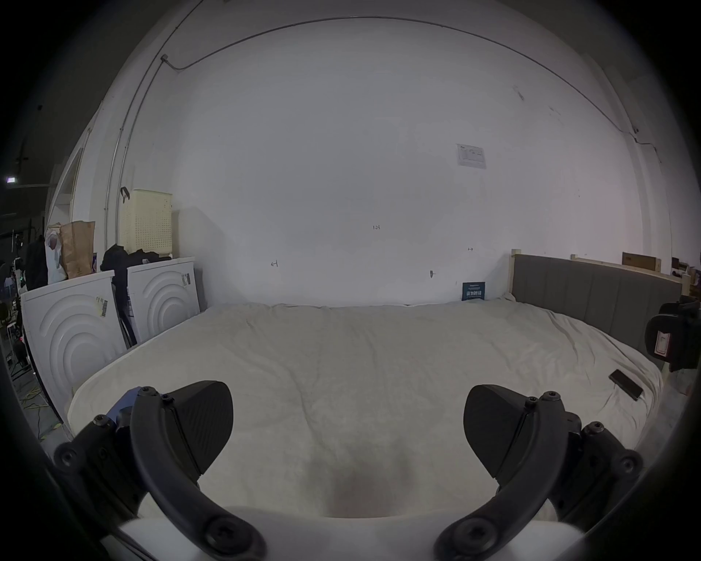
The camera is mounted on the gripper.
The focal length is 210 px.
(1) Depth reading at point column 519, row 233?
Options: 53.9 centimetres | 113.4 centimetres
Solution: 113.4 centimetres
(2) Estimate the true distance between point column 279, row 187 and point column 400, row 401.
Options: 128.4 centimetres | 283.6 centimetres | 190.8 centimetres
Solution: 128.4 centimetres
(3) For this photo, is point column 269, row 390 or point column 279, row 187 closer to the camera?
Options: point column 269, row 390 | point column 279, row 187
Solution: point column 269, row 390
